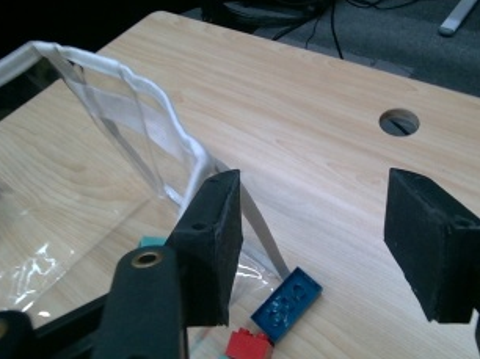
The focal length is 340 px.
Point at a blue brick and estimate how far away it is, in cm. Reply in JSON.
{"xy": [290, 293], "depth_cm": 31.4}
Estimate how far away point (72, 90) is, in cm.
26.7
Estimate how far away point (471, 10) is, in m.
1.633
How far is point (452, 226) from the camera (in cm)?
6.9
